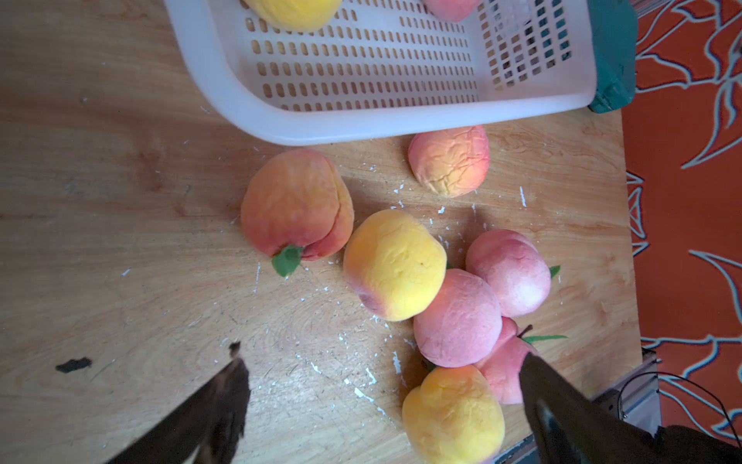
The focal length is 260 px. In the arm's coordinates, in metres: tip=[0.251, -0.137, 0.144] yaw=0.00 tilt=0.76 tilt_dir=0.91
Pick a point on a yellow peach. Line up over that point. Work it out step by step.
Yellow peach: at (395, 258)
Where the gripper would land: (293, 309)
Gap right in the picture ~ 0.051 m
Gap up in the picture ~ 0.038 m
Picture right, in the arm's axes = (cos(yaw), sin(yaw)) = (cos(0.00), sin(0.00)) = (1.000, 0.000)
Picture up, in the arm's axes = (-sin(yaw), cos(yaw)) = (0.000, 1.000)
Move = gap right * picture right + gap up * picture up = 0.051 * (1.000, 0.000) + 0.038 * (0.000, 1.000) = (0.051, 0.038) m
New position = tip + move = (0.251, -0.137) + (0.051, 0.038) = (0.302, -0.099) m
Distance to move = sqrt(0.051**2 + 0.038**2) = 0.064 m
Already lined up (within 0.02 m)? 0.064 >= 0.02, so no
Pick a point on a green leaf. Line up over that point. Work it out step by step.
Green leaf: at (287, 260)
Where the gripper would land: (293, 309)
Gap right in the picture ~ -0.014 m
Gap up in the picture ~ 0.037 m
Picture right, in the arm's axes = (cos(yaw), sin(yaw)) = (cos(0.00), sin(0.00)) = (1.000, 0.000)
Picture up, in the arm's axes = (-sin(yaw), cos(yaw)) = (0.000, 1.000)
Move = gap right * picture right + gap up * picture up = -0.014 * (1.000, 0.000) + 0.037 * (0.000, 1.000) = (-0.014, 0.037) m
New position = tip + move = (0.251, -0.137) + (-0.014, 0.037) = (0.237, -0.100) m
Distance to move = sqrt((-0.014)**2 + 0.037**2) = 0.040 m
Already lined up (within 0.02 m)? 0.040 >= 0.02, so no
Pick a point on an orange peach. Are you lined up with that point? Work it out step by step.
Orange peach: at (446, 155)
Where the gripper would land: (293, 309)
Gap right in the picture ~ 0.111 m
Gap up in the picture ~ 0.119 m
Picture right, in the arm's axes = (cos(yaw), sin(yaw)) = (cos(0.00), sin(0.00)) = (1.000, 0.000)
Picture up, in the arm's axes = (-sin(yaw), cos(yaw)) = (0.000, 1.000)
Move = gap right * picture right + gap up * picture up = 0.111 * (1.000, 0.000) + 0.119 * (0.000, 1.000) = (0.111, 0.119) m
New position = tip + move = (0.251, -0.137) + (0.111, 0.119) = (0.362, -0.018) m
Distance to move = sqrt(0.111**2 + 0.119**2) = 0.163 m
Lined up (within 0.02 m)? 0.163 >= 0.02, so no
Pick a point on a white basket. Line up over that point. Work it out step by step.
White basket: at (392, 71)
Where the gripper would land: (293, 309)
Gap right in the picture ~ 0.089 m
Gap up in the picture ~ 0.212 m
Picture right, in the arm's axes = (cos(yaw), sin(yaw)) = (cos(0.00), sin(0.00)) = (1.000, 0.000)
Picture up, in the arm's axes = (-sin(yaw), cos(yaw)) = (0.000, 1.000)
Move = gap right * picture right + gap up * picture up = 0.089 * (1.000, 0.000) + 0.212 * (0.000, 1.000) = (0.089, 0.212) m
New position = tip + move = (0.251, -0.137) + (0.089, 0.212) = (0.340, 0.075) m
Distance to move = sqrt(0.089**2 + 0.212**2) = 0.230 m
Already lined up (within 0.02 m)? 0.230 >= 0.02, so no
